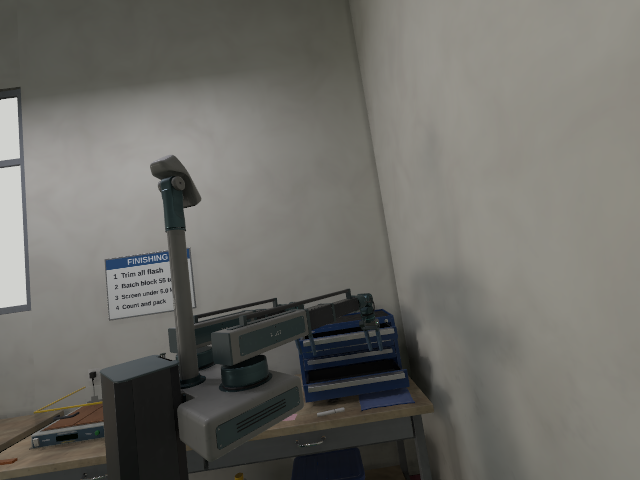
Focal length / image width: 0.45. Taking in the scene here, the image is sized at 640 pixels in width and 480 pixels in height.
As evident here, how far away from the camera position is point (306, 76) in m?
2.31

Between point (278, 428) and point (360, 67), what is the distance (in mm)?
2441

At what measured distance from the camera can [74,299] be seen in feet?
6.98

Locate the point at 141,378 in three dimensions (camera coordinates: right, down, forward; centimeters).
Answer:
(-43.5, 33.7, 72.7)

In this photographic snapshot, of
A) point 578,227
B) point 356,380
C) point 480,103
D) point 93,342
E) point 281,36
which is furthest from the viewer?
point 281,36

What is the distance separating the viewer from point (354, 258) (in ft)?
7.12

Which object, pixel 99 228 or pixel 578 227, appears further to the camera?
pixel 99 228

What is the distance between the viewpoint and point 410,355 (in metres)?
2.04

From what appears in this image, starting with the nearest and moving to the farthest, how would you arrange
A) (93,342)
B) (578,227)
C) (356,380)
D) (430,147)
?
(578,227) < (430,147) < (356,380) < (93,342)

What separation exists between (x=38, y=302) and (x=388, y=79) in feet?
9.12

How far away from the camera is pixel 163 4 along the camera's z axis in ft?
7.74

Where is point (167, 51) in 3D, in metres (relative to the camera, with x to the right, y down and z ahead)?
(-1.186, -1.466, 2.320)

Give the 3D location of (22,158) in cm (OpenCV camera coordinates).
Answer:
(-224.1, -61.4, 224.7)

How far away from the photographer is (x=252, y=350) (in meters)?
0.83

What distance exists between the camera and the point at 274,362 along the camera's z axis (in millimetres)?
2095

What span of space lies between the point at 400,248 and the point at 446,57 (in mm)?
1123

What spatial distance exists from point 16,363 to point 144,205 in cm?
139.2

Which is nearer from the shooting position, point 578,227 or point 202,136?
point 578,227

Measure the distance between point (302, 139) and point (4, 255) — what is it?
7.757 ft

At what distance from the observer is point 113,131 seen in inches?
88.70

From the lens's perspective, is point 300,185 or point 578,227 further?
point 300,185

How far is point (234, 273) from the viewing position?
84.82 inches

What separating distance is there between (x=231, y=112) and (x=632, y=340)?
2425 mm
